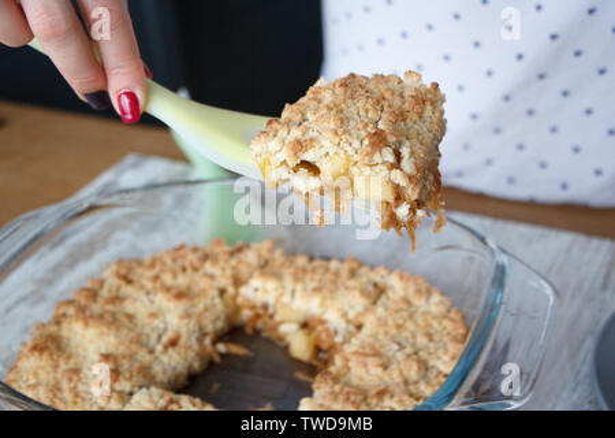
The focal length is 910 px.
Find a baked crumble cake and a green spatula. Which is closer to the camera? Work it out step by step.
Baked crumble cake: pixel (257, 294), depth ≈ 52.7 cm
Green spatula: pixel (205, 127), depth ≈ 42.1 cm
Comparison: 42.1 < 52.7
Answer: green spatula
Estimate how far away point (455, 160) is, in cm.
62.5
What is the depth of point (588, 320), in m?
0.52
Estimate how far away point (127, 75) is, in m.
0.42
